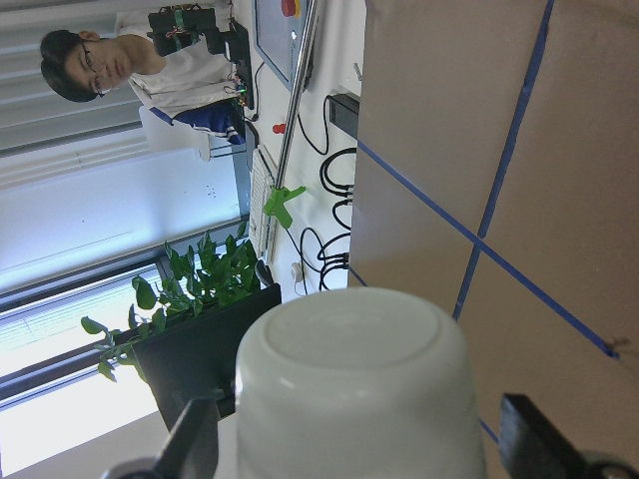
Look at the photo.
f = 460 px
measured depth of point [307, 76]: 85.2 cm
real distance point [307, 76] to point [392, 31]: 36.9 cm
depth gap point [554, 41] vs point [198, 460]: 22.4 cm
